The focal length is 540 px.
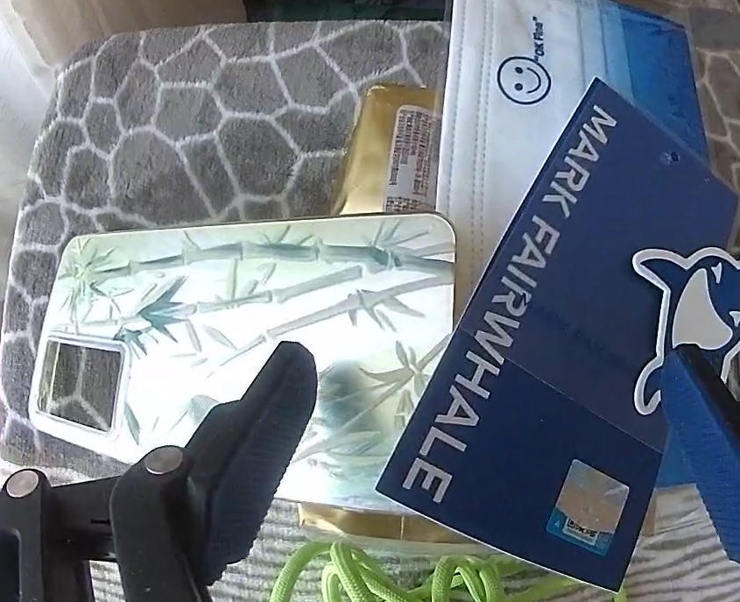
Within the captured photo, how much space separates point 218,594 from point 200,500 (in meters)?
0.128

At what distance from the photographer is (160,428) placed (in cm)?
14.8

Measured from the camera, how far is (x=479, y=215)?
0.147 m

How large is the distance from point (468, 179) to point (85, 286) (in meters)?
0.141

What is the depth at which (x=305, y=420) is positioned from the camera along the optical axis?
0.109 metres

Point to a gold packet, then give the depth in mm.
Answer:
(386, 148), 156 mm

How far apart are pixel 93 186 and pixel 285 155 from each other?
8.6 cm

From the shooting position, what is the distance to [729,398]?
7.9 cm

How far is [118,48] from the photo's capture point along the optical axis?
22.2 centimetres

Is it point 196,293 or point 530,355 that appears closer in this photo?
point 530,355

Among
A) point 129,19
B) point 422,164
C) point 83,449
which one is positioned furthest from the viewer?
point 129,19

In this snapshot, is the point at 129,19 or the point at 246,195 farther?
the point at 129,19

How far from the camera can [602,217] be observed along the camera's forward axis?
5.60 inches

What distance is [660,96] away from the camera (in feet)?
0.512

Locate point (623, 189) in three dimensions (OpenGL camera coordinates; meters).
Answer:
(0.075, 0.032, -0.145)

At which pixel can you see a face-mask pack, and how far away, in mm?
(543,81), 154 mm

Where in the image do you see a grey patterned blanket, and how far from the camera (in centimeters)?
(185,117), 21.2 centimeters

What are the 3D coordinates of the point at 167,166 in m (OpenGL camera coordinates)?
(-0.085, 0.051, -0.207)

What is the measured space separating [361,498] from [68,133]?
19.9cm

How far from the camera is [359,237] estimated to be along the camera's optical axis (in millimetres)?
143

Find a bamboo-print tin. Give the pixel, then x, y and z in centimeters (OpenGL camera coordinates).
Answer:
(247, 329), at (-3.4, -0.8, -14.7)
